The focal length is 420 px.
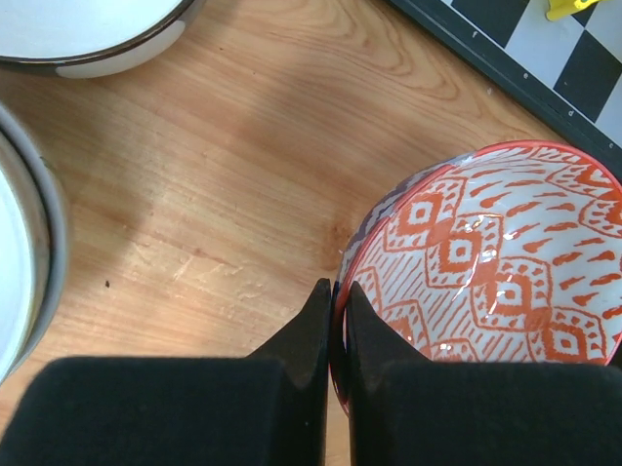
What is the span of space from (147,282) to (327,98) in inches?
4.75

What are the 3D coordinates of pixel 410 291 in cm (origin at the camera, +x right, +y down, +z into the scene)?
(4.2, 2.4, 17.3)

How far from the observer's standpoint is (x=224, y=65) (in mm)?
191

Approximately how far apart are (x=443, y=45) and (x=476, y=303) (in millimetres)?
122

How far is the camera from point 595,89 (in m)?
0.216

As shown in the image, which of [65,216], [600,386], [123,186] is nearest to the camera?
[600,386]

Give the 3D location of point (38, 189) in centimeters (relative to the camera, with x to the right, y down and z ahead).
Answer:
(-7.8, -1.2, 12.6)

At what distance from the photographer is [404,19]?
0.206m

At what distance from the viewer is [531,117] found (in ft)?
0.765

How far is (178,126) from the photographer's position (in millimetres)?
191

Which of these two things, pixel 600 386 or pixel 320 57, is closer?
pixel 600 386

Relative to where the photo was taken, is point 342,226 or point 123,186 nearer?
point 123,186

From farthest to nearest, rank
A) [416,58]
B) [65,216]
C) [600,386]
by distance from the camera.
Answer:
[416,58] > [65,216] > [600,386]

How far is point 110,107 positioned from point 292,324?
0.136m

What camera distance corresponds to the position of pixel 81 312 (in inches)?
7.66

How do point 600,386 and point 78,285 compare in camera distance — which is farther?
point 78,285

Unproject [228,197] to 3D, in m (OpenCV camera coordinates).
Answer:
(-0.039, -0.017, 0.201)

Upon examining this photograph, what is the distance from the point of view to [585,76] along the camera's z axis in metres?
0.213

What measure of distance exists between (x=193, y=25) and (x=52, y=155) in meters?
0.081

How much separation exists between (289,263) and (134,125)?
0.308 feet

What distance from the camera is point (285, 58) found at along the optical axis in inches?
7.72

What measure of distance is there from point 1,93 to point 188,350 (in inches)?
5.26

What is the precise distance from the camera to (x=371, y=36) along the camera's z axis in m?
0.204
